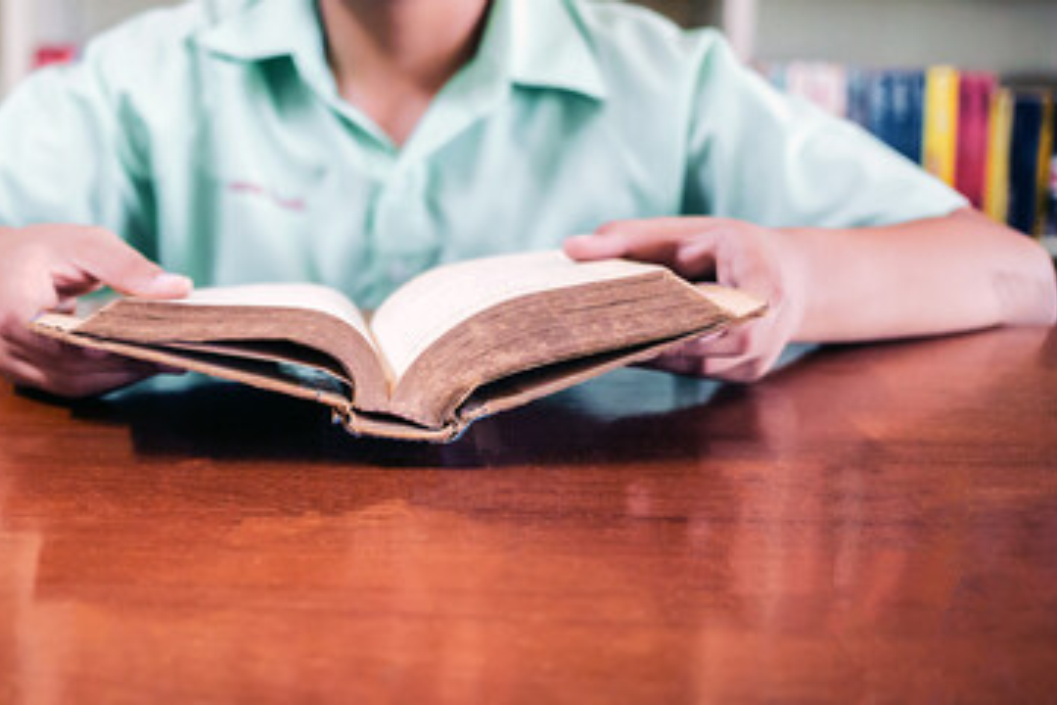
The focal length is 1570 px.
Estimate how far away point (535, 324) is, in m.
0.634
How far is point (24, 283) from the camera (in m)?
0.709
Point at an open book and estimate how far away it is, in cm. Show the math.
Pixel: (418, 336)
Edge pixels: (42, 330), (758, 312)
Span in the image = sqrt((758 - 42)^2 + (330 - 312)^2) = 716 px
Physical span ≈ 29.0 cm
Distance from the camera = focal length * physical span / span in the image = 1570 * 29.0 / 716 = 63.6 cm
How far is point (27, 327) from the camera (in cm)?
69.0
